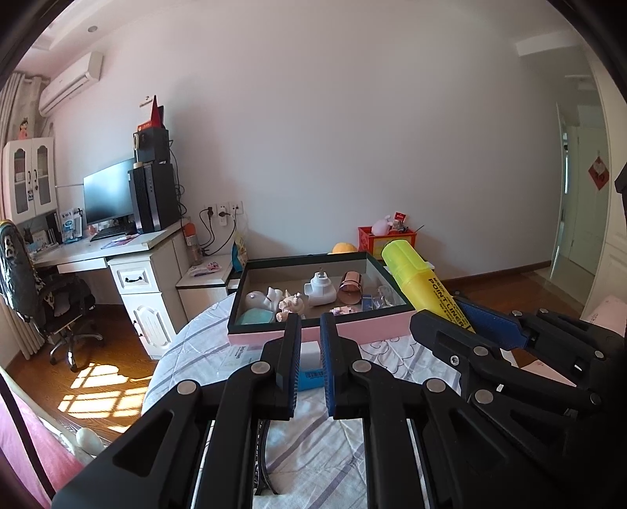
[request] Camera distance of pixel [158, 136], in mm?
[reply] Somewhere near 1031 millimetres.
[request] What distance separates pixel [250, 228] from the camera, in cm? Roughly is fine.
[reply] That's 149 centimetres.
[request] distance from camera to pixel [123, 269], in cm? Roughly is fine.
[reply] 94 centimetres from the camera.
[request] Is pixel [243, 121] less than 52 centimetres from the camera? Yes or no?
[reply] No
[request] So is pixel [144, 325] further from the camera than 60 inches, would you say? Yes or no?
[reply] No
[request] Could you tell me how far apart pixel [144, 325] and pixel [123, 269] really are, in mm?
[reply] The distance is about 344 millimetres.
